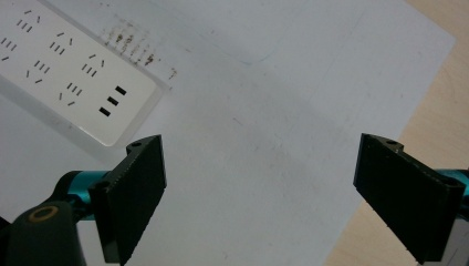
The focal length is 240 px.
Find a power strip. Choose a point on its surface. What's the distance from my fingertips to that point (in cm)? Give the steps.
Where the fingertips would meet: at (252, 151), depth ~ 11.2 cm
Power strip: at (58, 63), depth ~ 25.0 cm
Forward = object depth - fingertip depth = 25.0 - 11.2 = 13.8 cm
Right of the fingertips ~ -19.3 cm
Down from the fingertips ~ -8.1 cm
Total distance = sqrt(forward**2 + right**2 + down**2) = sqrt(13.8**2 + (-19.3)**2 + (-8.1)**2) = 25.1 cm
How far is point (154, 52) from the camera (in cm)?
28.8
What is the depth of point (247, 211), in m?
0.278
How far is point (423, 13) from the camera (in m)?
0.319
